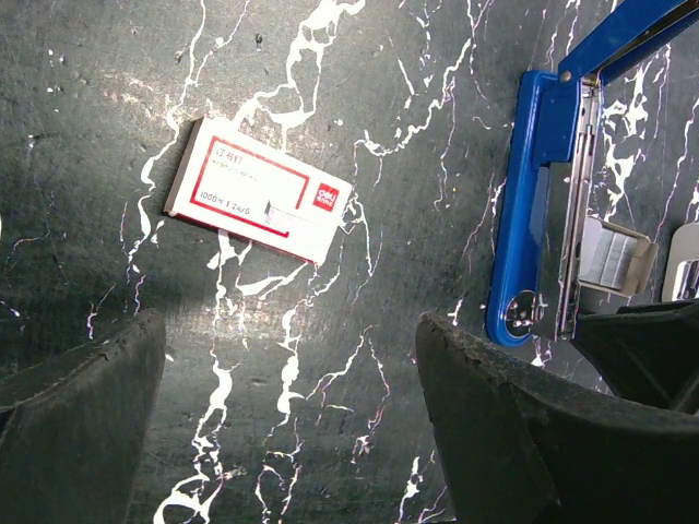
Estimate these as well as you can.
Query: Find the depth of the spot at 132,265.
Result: That's 179 millimeters.
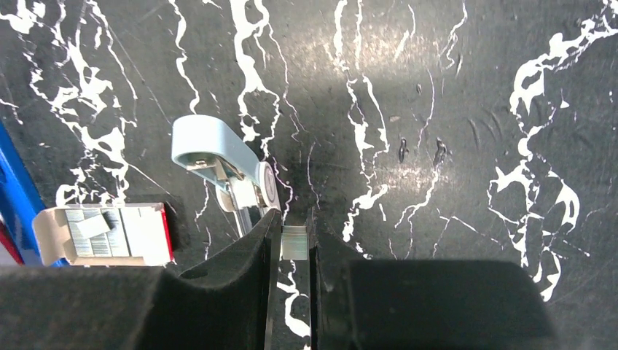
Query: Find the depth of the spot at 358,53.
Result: That's 170 millimeters.
